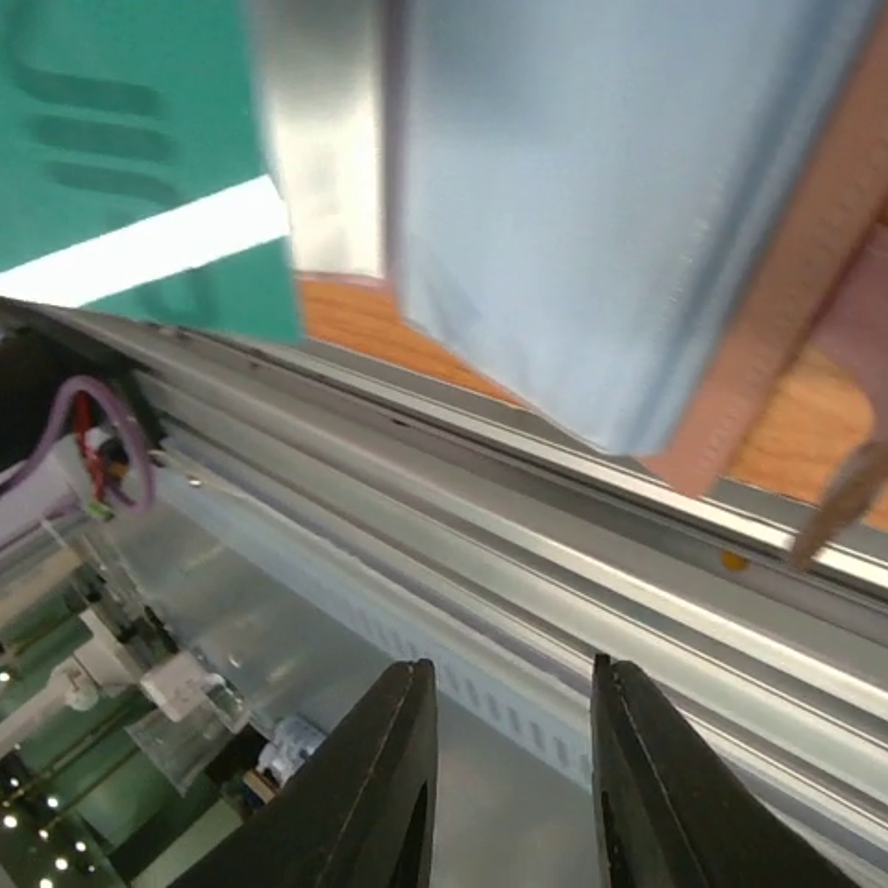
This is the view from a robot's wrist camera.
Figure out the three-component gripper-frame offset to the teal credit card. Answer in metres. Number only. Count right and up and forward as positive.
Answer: (-0.053, +0.068, +0.027)
